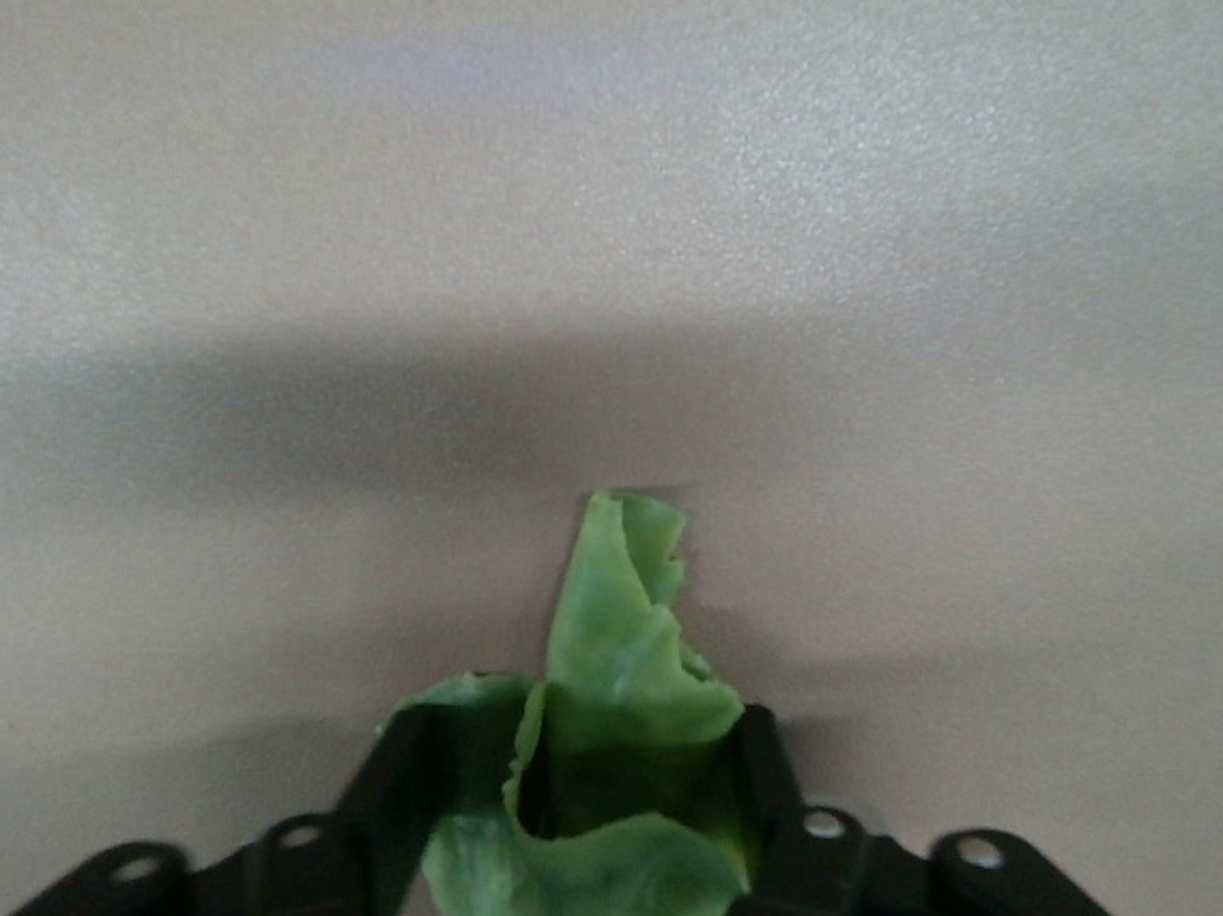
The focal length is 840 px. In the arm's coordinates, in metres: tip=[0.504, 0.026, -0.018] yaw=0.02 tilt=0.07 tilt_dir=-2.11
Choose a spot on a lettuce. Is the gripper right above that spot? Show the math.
Lettuce: at (587, 837)
Going straight down, the gripper lands at: (584, 744)
Offset right in the image ≈ 0.004 m
Offset up in the image ≈ 0.008 m, after correcting for the viewing angle (in raw pixels, the point is below the landing spot)
Image right, in the arm's axes = (cos(yaw), sin(yaw)) = (cos(0.02), sin(0.02)) = (1.000, 0.020)
Image up, in the arm's axes = (-sin(yaw), cos(yaw)) = (-0.020, 1.000)
Move = offset right × image right + offset up × image up = 0.004 × (1.000, 0.020) + 0.008 × (-0.020, 1.000) = (0.004, 0.008) m
New position = tip + move = (0.504, 0.026) + (0.004, 0.008) = (0.508, 0.034) m
Distance to move = √(0.004² + 0.008²) = 0.009 m
Lined up (within 0.02 m)? 0.009 < 0.02, so yes
